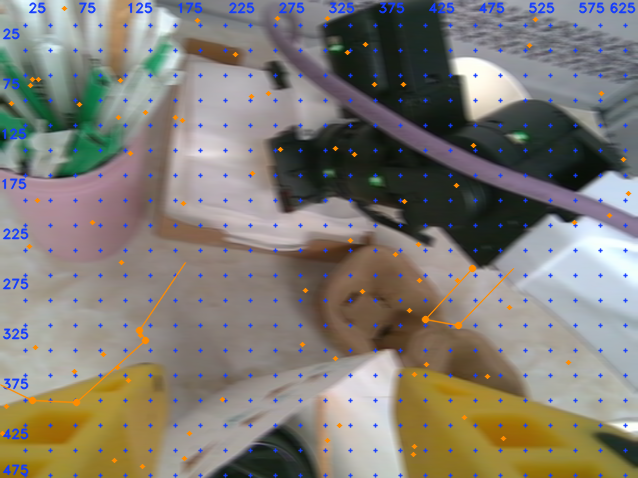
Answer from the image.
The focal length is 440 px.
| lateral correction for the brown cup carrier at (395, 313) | right |
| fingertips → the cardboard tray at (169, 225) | 31.6 cm |
